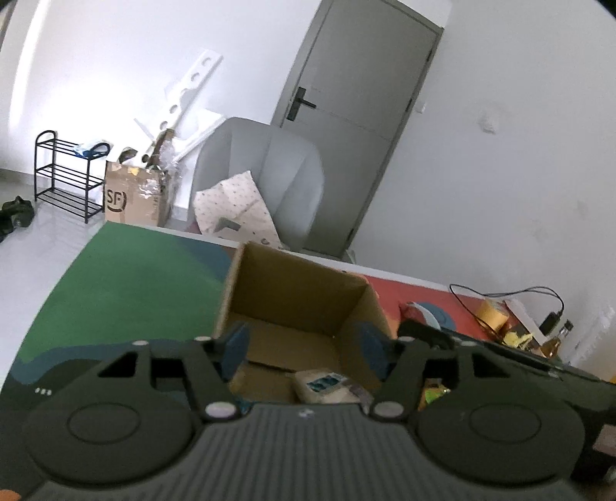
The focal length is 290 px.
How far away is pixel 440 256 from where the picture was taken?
4.352 ft

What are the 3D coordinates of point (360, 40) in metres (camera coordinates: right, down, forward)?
(0.369, -1.433, 1.468)

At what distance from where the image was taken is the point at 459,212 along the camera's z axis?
124.6 cm

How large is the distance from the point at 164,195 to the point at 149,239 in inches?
52.77

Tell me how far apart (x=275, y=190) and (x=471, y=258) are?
89.2cm

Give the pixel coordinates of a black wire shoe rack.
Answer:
(63, 174)

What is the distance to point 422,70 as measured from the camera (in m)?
1.618

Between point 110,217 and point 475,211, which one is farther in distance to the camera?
point 110,217

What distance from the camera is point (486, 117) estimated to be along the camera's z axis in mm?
1100

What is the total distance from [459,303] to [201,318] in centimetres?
59.6

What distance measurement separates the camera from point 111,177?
4.481 ft

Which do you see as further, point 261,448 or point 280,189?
point 280,189

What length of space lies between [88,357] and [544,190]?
4.323 ft

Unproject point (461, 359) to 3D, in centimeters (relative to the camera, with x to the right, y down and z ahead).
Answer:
(5.2, 3.4, 8.0)

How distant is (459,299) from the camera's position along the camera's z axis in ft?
2.152

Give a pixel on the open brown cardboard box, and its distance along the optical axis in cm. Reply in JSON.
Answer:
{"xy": [297, 305], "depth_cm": 33.8}

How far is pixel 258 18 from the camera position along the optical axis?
1299mm

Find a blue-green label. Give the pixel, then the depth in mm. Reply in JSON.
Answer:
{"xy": [322, 385], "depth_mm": 242}

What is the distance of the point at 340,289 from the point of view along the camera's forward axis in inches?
13.08

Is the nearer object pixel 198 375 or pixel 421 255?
pixel 198 375
